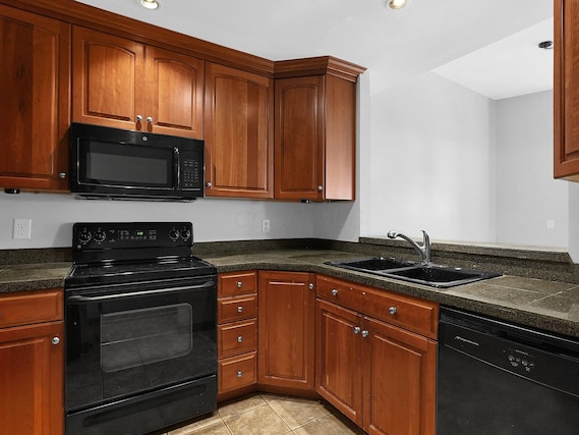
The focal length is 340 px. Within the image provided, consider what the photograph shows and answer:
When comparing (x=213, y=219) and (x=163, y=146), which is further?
(x=213, y=219)

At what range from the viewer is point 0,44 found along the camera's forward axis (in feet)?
5.72

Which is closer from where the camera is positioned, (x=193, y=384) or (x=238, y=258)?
(x=193, y=384)

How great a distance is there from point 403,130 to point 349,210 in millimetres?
1264

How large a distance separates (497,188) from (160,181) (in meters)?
4.29

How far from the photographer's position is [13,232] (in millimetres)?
2008

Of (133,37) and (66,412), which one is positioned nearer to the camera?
(66,412)

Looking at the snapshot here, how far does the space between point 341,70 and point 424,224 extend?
1931mm

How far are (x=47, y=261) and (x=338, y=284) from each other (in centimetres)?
171

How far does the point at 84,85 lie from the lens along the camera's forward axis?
1.93 meters

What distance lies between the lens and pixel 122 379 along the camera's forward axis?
1.76m

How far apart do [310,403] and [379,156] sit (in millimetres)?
2177

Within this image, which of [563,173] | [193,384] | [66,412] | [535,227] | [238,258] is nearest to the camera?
[563,173]

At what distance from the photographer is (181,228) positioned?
2387 millimetres

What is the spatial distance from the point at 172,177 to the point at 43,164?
25.3 inches

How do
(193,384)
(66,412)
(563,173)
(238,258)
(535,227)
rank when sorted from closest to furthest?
1. (563,173)
2. (66,412)
3. (193,384)
4. (238,258)
5. (535,227)

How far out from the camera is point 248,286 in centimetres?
213

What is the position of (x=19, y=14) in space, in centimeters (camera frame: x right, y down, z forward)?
(-137, -103, 178)

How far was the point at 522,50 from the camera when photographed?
123 inches

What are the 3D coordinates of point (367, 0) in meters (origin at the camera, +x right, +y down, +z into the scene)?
(0.40, -1.10, 1.75)

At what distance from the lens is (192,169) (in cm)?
217

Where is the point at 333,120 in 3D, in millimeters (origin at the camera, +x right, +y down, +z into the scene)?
(320, -704, 2502)

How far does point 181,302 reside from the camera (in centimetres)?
189
